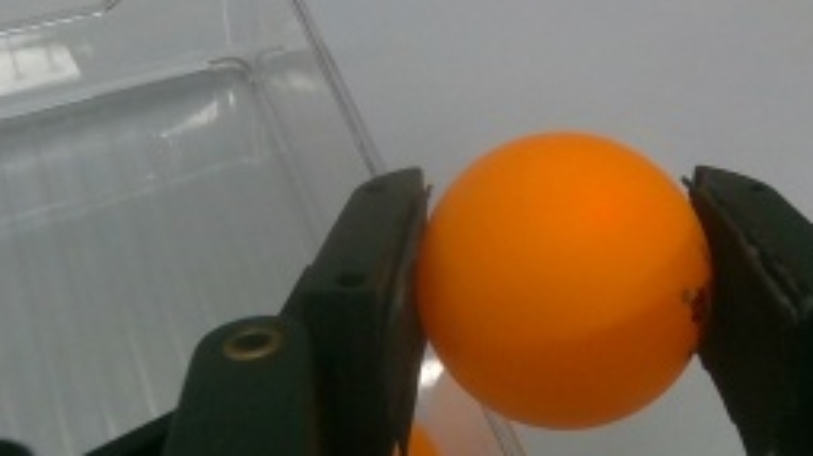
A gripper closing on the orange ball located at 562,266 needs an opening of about 3.6 cm.
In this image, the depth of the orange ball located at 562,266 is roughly 8.0 cm.
